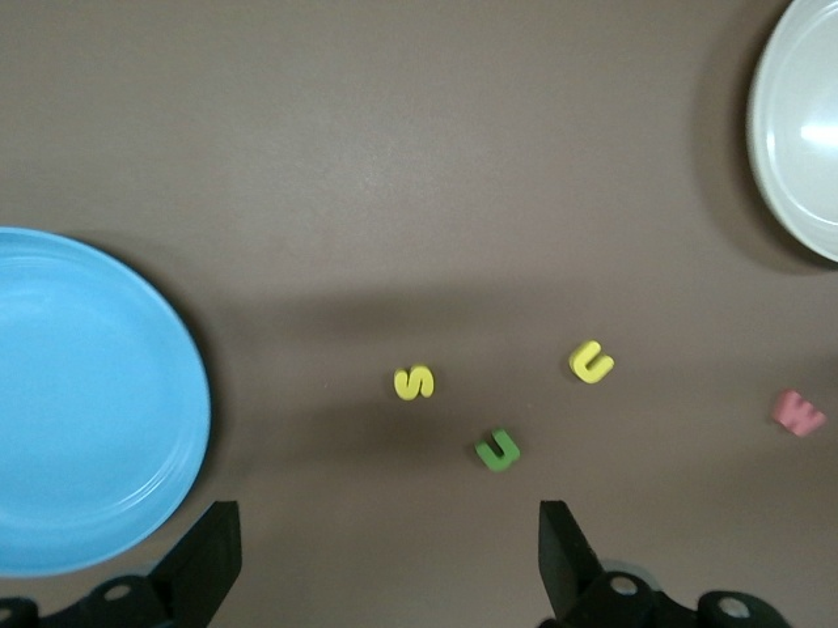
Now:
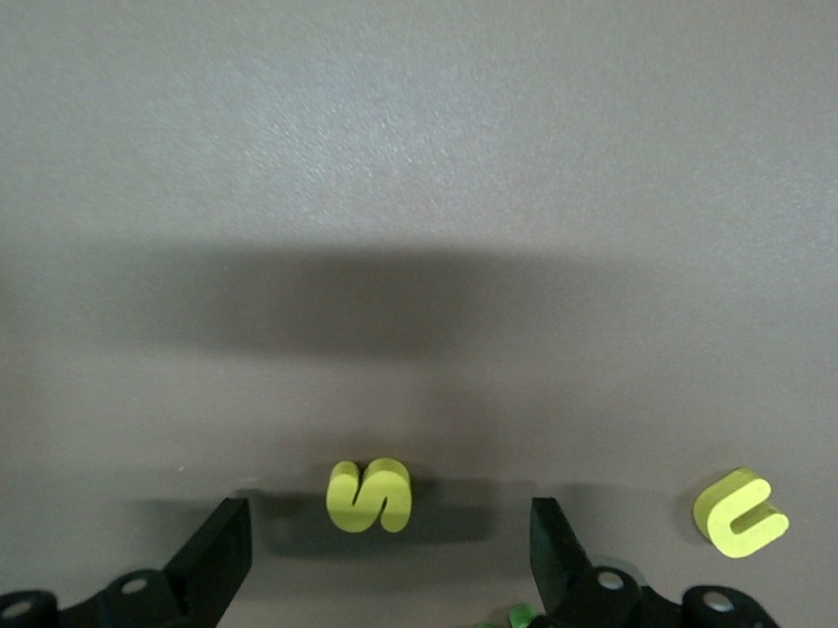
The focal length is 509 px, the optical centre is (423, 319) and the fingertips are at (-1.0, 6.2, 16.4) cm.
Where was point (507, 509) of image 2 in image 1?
[480, 379]
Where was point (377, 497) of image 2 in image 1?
[417, 381]
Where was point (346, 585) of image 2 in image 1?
[410, 430]
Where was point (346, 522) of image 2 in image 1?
[405, 395]
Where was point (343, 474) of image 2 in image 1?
[400, 373]
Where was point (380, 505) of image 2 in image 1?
[419, 384]
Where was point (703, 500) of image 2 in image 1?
[571, 358]
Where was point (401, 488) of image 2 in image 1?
[427, 375]
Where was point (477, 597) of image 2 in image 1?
[473, 425]
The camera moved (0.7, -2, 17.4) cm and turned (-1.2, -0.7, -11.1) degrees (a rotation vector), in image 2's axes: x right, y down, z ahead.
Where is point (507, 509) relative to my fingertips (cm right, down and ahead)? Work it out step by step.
Match in image 1: (480, 379)
Lens distortion: small
Without the rotation = (480, 379) rotated by (1.2, 0.7, 11.1) degrees = (475, 379)
Disparity in y = 379 - 509 = -130 px
Pixels from centre = 379 - 319 = 60 px
Depth = (focal length * move down - pixels from centre * move ahead) / disparity = (509 * (-2) - 60 * 17.4) / (-130) = (-1018 - 1044) / (-130) = -2062 / (-130) = 15.9 cm
Right of the camera = (x - centre x) * depth / focal length = (507 - 423) * 15.9 / 509 = 2.6 cm
Down from the camera = (y - centre y) * depth / focal length = (509 - 319) * 15.9 / 509 = 5.9 cm
From the fingertips = (right, down, depth) - fingertips = (2.6, 5.9, 15.9) - (-1.0, 6.2, 16.4) = (3.6, -0.3, -0.5) cm
If I closed now, would that point be between the fingertips? maybe
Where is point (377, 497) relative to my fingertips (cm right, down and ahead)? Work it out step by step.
Match in image 1: (417, 381)
Lens distortion: small
Without the rotation = (417, 381) rotated by (1.2, 0.7, 11.1) degrees = (412, 369)
Disparity in y = 369 - 497 = -128 px
Pixels from centre = 369 - 319 = 50 px
Depth = (focal length * move down - pixels from centre * move ahead) / disparity = (509 * (-2) - 50 * 17.4) / (-128) = (-1018 - 870) / (-128) = -1888 / (-128) = 14.8 cm
Right of the camera = (x - centre x) * depth / focal length = (377 - 423) * 14.8 / 509 = -1.3 cm
Down from the camera = (y - centre y) * depth / focal length = (497 - 319) * 14.8 / 509 = 5.2 cm
From the fingertips = (right, down, depth) - fingertips = (-1.3, 5.2, 14.8) - (-1.0, 6.2, 16.4) = (-0.3, -1.0, -1.6) cm
If I closed now, would that point be between the fingertips? maybe
